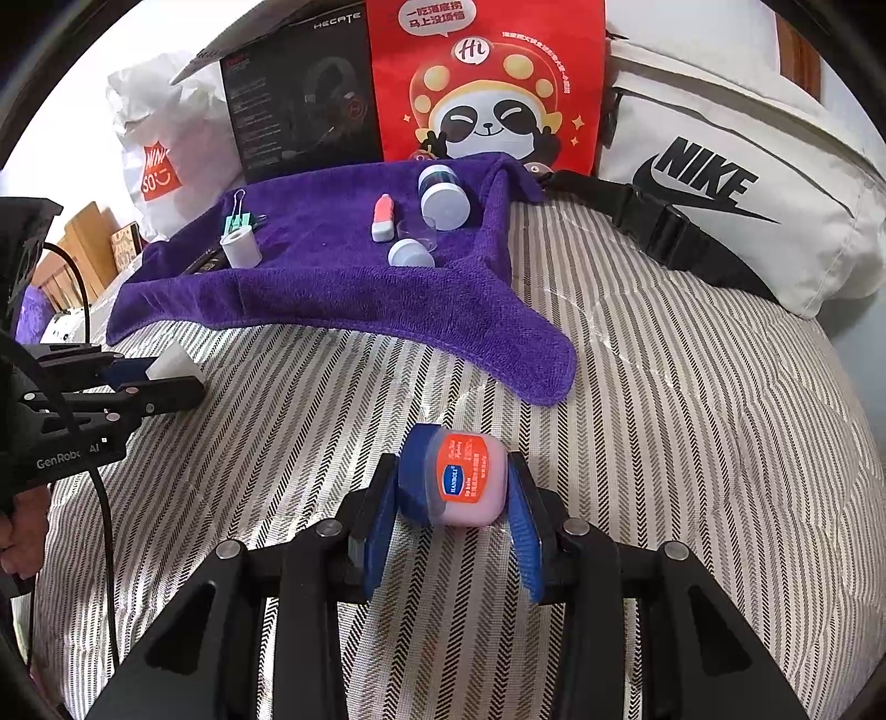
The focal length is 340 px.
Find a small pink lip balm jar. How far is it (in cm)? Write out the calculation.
Position in the image: (450, 476)
Endpoints: (449, 525), (455, 431)
Apparent size = √((455 − 449)² + (525 − 431)²) = 94 px
Real size ≈ 3.2 cm
Depth = focal length × real size ÷ apparent size = 340 × 3.2 ÷ 94 = 11.6 cm
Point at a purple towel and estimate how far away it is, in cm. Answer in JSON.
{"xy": [324, 273], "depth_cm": 15.6}
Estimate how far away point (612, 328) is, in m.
0.172
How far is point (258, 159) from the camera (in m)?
0.326
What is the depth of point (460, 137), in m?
0.278
